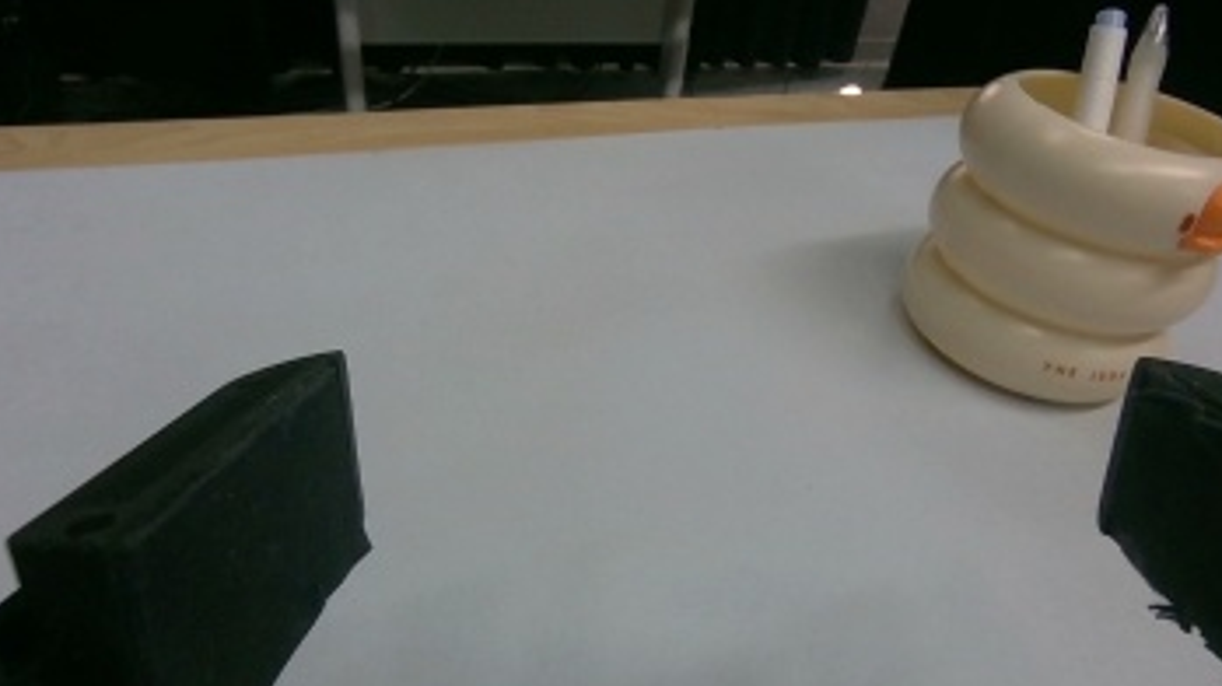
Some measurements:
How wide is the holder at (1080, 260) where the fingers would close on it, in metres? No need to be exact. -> Approximately 0.10 m
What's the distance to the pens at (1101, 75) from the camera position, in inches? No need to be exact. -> Approximately 11 in
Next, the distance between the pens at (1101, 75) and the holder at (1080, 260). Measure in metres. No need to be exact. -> Approximately 0.08 m
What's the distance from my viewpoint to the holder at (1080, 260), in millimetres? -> Approximately 250 mm
